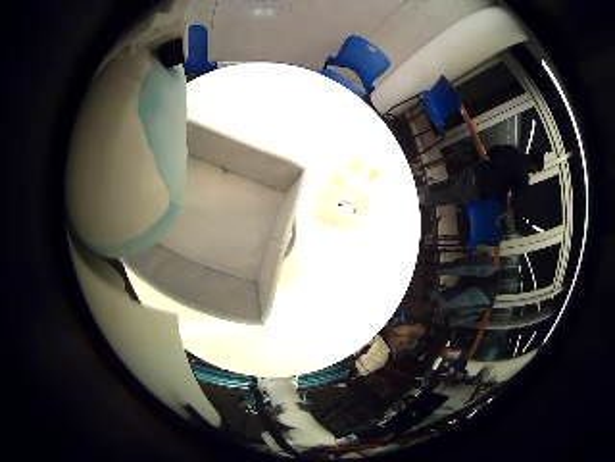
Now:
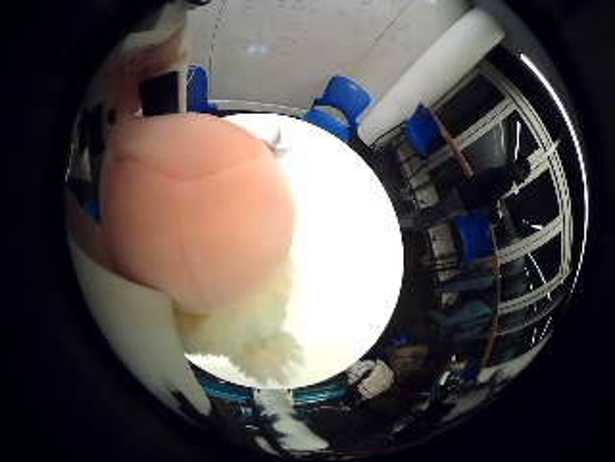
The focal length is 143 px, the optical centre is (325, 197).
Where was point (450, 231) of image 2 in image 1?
[455, 213]
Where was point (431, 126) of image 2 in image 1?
[451, 101]
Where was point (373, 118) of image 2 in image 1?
[389, 86]
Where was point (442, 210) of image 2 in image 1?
[454, 191]
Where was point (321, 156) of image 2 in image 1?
[341, 113]
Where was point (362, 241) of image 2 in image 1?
[382, 213]
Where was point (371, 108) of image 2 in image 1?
[389, 75]
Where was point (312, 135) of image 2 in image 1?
[329, 89]
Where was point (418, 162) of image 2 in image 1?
[432, 137]
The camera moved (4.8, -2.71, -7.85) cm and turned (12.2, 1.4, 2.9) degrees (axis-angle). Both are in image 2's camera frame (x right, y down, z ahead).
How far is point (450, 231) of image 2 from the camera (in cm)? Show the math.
In image 1: (455, 213)
Lens distortion: too large to triangulate
Depth ≈ 195.0 cm
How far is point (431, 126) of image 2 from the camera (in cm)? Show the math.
In image 1: (451, 101)
Lens distortion: too large to triangulate
Depth ≈ 116.0 cm
